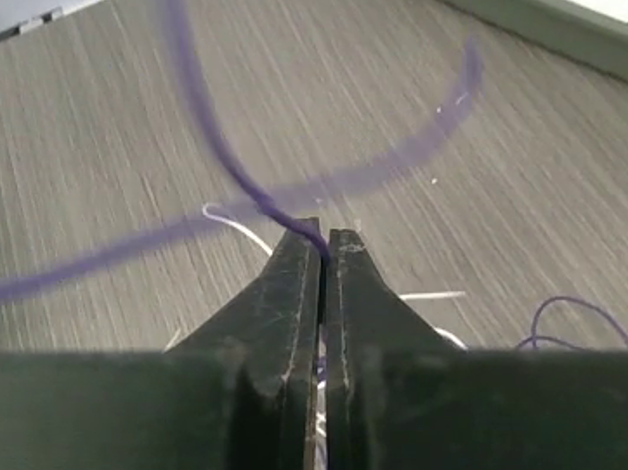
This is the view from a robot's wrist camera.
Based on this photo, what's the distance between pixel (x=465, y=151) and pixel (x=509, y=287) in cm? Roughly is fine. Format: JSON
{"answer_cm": 9}
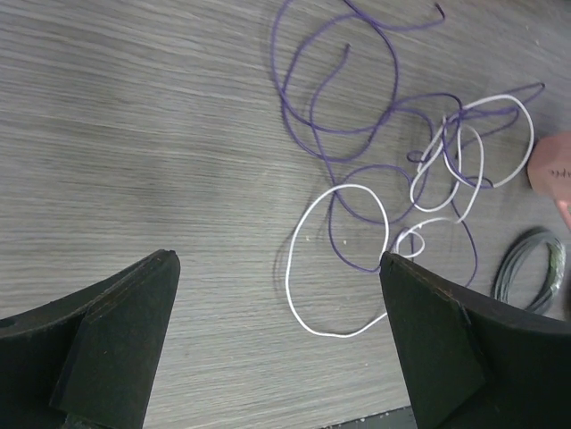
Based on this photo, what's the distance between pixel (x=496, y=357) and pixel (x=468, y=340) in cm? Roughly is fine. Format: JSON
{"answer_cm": 1}
